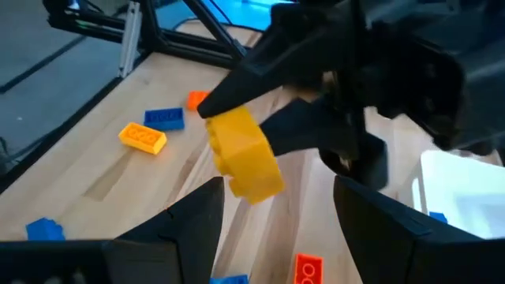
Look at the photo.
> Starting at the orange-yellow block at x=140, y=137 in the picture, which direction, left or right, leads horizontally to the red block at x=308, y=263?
Right.
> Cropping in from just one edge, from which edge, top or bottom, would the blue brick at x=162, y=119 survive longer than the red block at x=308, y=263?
Bottom.
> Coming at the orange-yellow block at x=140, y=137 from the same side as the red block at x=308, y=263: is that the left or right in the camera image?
Right.
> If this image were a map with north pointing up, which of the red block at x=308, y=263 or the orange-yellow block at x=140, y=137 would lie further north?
The orange-yellow block.
